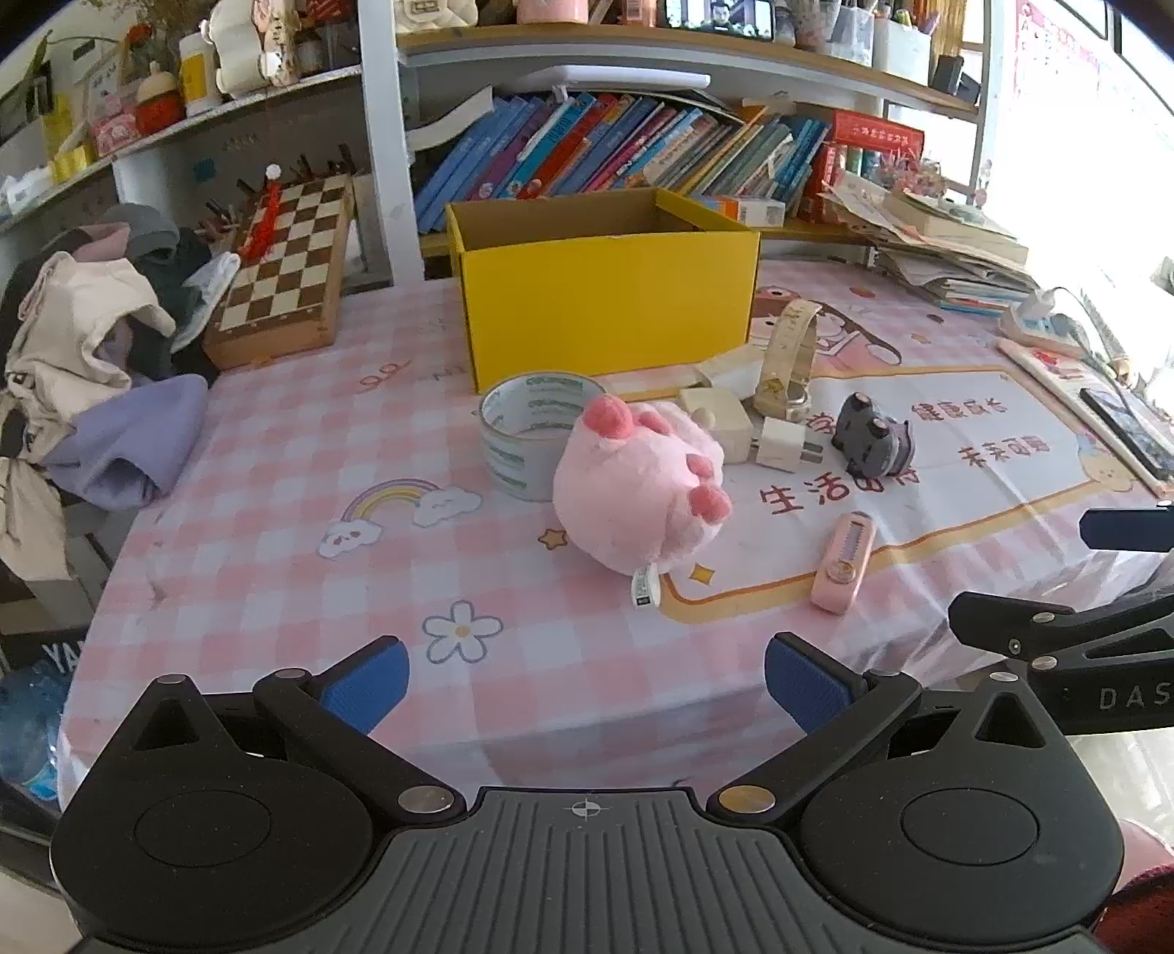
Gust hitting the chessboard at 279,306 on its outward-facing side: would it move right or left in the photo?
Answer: Right
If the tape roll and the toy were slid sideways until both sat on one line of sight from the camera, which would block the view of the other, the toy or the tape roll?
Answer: The toy
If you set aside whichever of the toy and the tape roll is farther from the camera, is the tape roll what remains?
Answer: No
